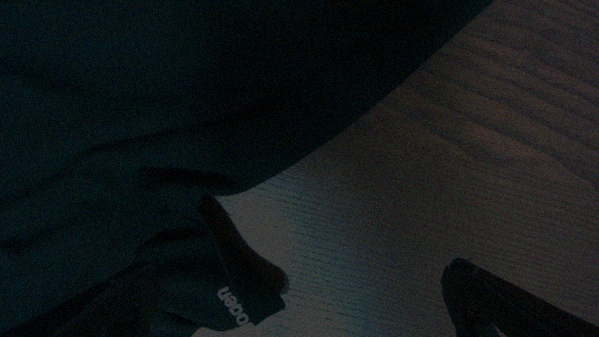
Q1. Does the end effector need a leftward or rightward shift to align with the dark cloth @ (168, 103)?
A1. left

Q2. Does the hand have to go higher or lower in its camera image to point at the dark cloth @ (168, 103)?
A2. up

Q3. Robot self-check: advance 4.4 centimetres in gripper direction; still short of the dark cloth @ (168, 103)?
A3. yes

